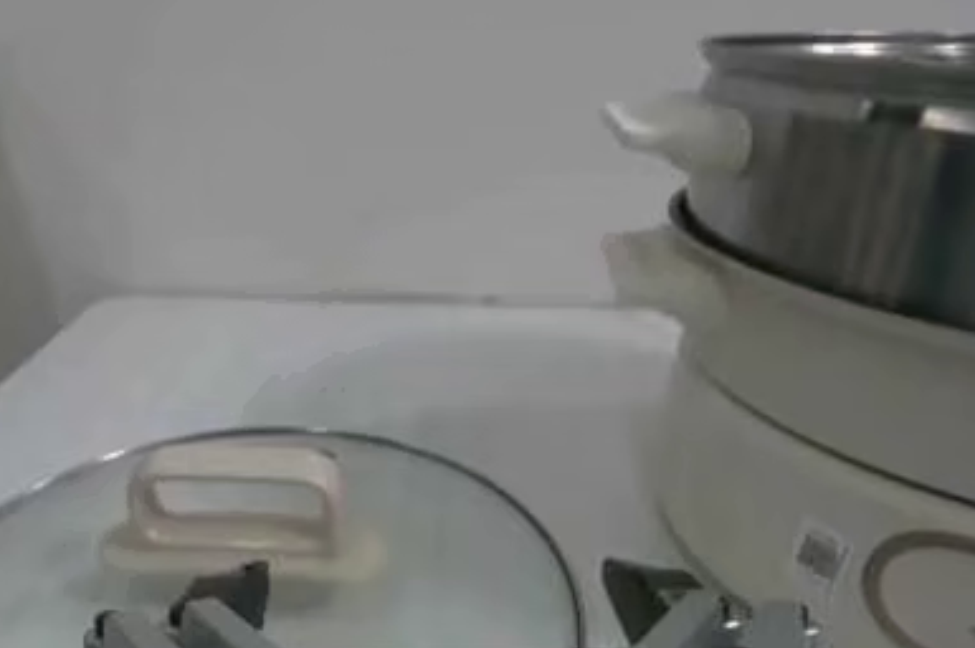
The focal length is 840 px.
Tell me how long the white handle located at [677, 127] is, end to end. Approximately 5.1 cm
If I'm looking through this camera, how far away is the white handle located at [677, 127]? Approximately 30.6 cm
